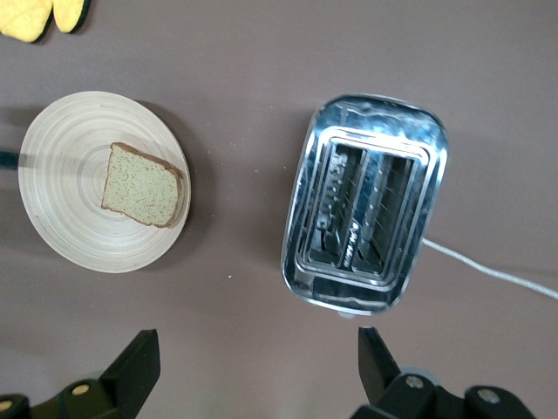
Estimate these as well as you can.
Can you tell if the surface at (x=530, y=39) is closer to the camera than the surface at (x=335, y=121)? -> no
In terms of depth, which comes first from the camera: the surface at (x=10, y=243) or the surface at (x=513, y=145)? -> the surface at (x=513, y=145)
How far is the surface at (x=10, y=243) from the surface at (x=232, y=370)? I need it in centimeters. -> 49.0 centimetres
